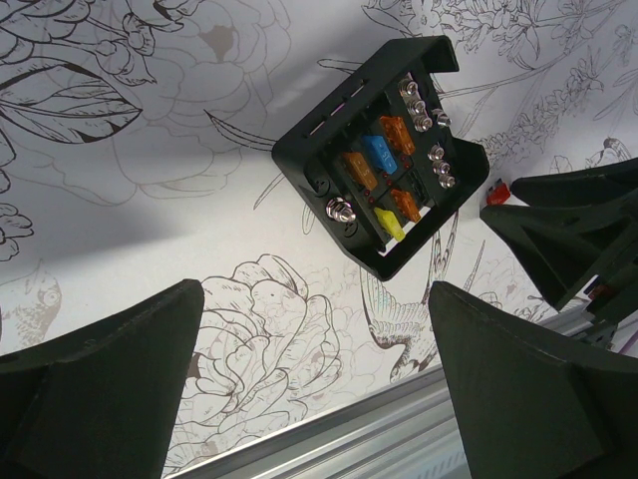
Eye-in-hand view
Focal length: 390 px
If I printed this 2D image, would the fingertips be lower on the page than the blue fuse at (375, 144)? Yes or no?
yes

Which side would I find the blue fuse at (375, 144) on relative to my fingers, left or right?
right

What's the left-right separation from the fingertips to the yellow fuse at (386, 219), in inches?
right: 1.5

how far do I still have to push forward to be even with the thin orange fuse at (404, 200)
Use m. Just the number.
0.054

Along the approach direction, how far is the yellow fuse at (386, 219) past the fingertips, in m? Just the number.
0.046

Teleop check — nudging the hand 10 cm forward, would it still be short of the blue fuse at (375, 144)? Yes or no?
no

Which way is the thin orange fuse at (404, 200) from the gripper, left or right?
right

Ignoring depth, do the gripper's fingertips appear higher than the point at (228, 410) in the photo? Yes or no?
yes

